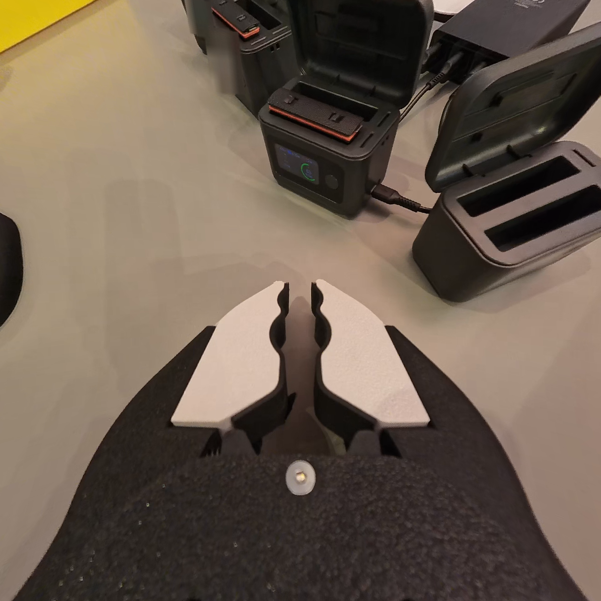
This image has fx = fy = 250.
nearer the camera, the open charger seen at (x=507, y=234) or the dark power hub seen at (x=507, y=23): The open charger
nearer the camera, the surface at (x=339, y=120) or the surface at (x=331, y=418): The surface at (x=331, y=418)
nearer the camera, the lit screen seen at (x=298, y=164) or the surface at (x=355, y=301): The surface at (x=355, y=301)
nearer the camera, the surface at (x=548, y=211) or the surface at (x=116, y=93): The surface at (x=548, y=211)
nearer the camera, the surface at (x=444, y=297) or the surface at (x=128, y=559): The surface at (x=128, y=559)
